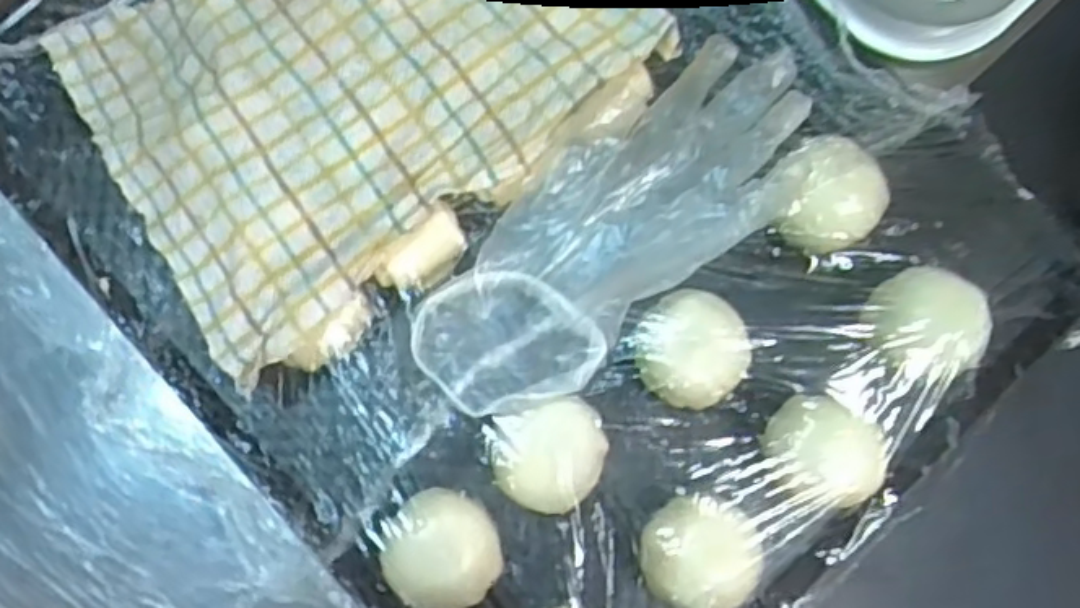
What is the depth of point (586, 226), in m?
0.407
